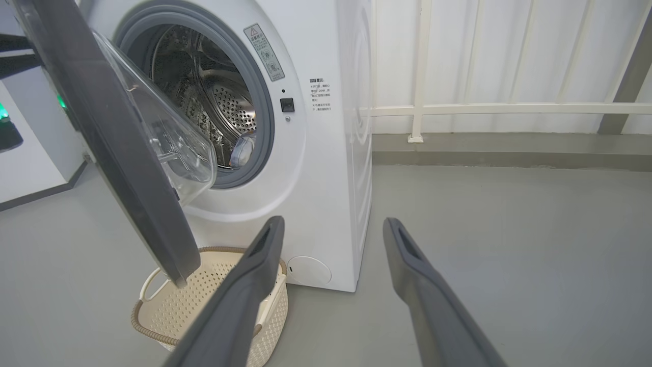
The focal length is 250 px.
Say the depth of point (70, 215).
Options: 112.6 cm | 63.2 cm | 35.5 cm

112.6 cm

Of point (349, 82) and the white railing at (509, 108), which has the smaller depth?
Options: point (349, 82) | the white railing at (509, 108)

point (349, 82)

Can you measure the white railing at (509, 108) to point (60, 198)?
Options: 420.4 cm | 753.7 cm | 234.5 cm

234.5 cm

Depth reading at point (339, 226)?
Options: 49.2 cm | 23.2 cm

49.2 cm

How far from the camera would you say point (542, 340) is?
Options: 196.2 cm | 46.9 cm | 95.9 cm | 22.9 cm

46.9 cm

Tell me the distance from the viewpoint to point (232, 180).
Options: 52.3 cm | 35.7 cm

52.3 cm

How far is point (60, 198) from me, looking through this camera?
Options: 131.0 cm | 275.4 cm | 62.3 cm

131.0 cm

